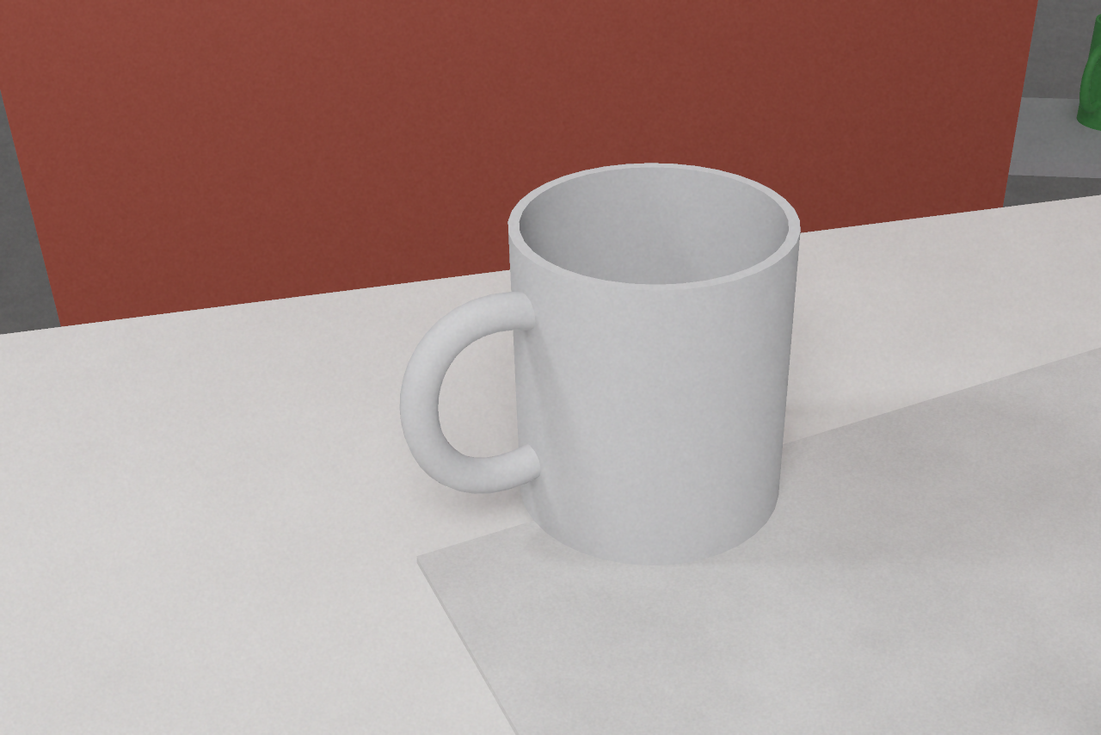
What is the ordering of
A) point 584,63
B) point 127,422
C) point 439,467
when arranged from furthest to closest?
point 584,63
point 127,422
point 439,467

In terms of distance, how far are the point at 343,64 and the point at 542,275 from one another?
1.293ft

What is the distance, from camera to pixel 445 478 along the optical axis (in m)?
0.351

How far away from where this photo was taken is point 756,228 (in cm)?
37.1

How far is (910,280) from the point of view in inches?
19.79

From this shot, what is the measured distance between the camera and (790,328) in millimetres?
353

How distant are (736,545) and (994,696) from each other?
0.263 feet

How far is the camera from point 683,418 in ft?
1.106

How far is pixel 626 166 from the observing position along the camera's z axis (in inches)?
14.98

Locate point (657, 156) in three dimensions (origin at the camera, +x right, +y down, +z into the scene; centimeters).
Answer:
(6.1, -12.1, 75.2)

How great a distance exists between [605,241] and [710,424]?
0.250 feet

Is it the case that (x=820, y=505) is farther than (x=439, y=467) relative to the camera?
Yes

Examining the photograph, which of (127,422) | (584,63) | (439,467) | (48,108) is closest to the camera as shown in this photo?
(439,467)

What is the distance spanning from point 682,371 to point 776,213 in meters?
0.059

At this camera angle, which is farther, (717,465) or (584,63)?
(584,63)

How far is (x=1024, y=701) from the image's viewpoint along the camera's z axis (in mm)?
317

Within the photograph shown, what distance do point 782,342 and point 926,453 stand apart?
85 mm

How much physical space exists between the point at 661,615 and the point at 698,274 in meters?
0.106

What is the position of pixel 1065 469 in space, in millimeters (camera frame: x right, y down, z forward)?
(154, 31, 395)

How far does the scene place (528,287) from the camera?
338mm

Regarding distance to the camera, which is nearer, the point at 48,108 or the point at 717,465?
the point at 717,465

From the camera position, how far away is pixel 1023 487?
388mm

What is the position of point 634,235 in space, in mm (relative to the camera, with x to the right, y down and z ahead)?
(25, -39, 391)
